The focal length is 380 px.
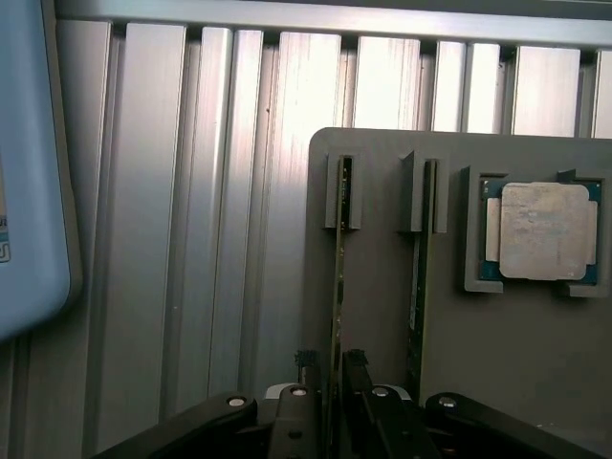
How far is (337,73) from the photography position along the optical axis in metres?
0.19

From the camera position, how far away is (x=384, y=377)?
7.09 inches

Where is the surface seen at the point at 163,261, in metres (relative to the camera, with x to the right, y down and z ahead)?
(-0.072, 0.014, 0.190)

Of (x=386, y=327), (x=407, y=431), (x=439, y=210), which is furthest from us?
(x=386, y=327)

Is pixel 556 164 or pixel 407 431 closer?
pixel 407 431

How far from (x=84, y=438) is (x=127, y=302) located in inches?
2.90

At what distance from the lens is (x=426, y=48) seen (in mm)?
192

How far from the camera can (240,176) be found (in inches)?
7.49

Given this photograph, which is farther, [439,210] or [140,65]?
[140,65]

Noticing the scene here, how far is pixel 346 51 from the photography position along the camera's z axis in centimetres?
19.3

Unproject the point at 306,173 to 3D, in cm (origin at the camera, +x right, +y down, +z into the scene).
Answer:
(0.1, -3.0, 18.9)

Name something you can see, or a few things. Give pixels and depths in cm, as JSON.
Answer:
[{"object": "ram", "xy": [338, 286], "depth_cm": 15.8}, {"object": "grey holder", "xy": [535, 363], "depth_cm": 17.9}, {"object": "square silver chip", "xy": [543, 232], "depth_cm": 16.6}]

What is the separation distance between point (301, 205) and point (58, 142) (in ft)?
0.38

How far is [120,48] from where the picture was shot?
7.63 inches

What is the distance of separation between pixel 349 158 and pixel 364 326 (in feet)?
0.26

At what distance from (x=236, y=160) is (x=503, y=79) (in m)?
0.14

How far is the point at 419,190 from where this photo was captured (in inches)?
6.30

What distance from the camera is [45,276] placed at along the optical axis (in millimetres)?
158
